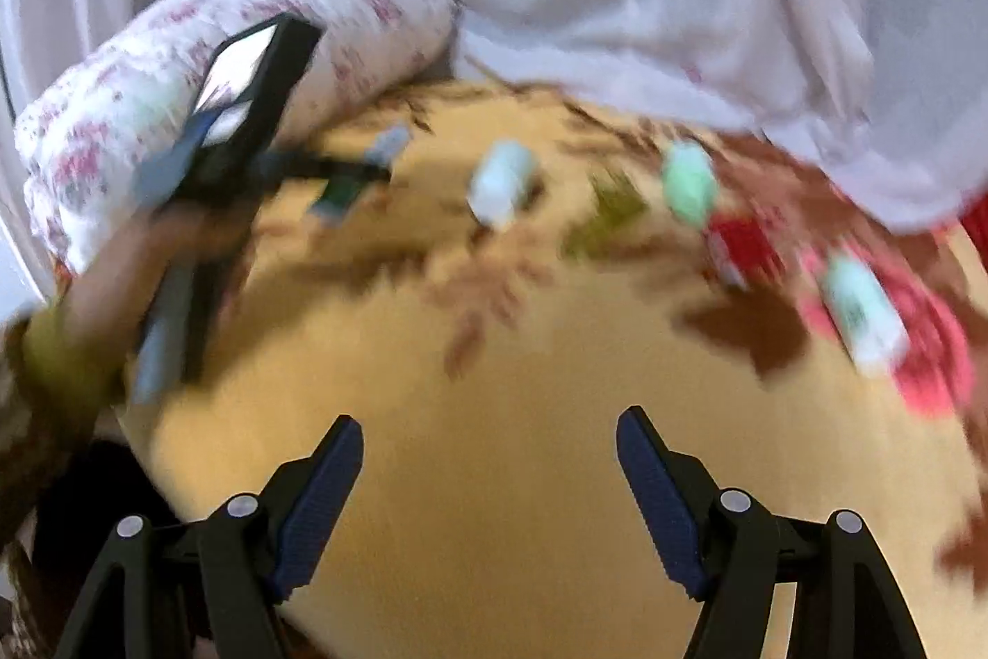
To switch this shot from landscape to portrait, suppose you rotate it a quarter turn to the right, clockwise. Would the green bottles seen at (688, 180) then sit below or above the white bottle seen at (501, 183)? below
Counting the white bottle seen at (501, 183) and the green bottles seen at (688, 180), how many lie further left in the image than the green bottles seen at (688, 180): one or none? one
